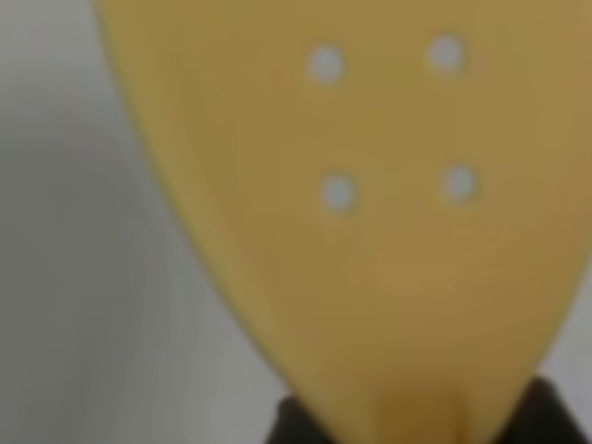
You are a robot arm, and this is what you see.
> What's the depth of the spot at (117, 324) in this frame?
181 millimeters
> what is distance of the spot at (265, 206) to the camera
94 millimeters
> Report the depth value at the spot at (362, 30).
92 millimeters
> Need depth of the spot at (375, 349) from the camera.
95 millimeters
